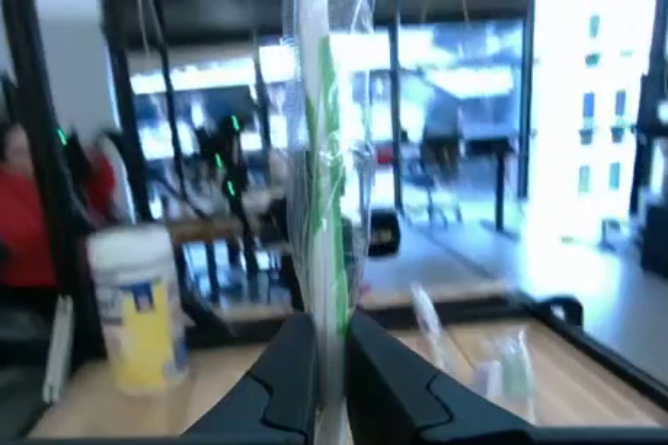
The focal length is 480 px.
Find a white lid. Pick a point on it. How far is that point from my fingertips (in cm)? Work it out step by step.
Where the fingertips would meet: at (337, 338), depth ~ 10.9 cm
White lid: at (124, 246), depth ~ 58.4 cm
Forward = object depth - fingertip depth = 58.4 - 10.9 = 47.5 cm
Right of the fingertips ~ -21.6 cm
Down from the fingertips ~ -3.2 cm
Total distance = sqrt(forward**2 + right**2 + down**2) = sqrt(47.5**2 + (-21.6)**2 + (-3.2)**2) = 52.3 cm
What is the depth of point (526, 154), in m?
4.745
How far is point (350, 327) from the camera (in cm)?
9.7
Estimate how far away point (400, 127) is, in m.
4.715
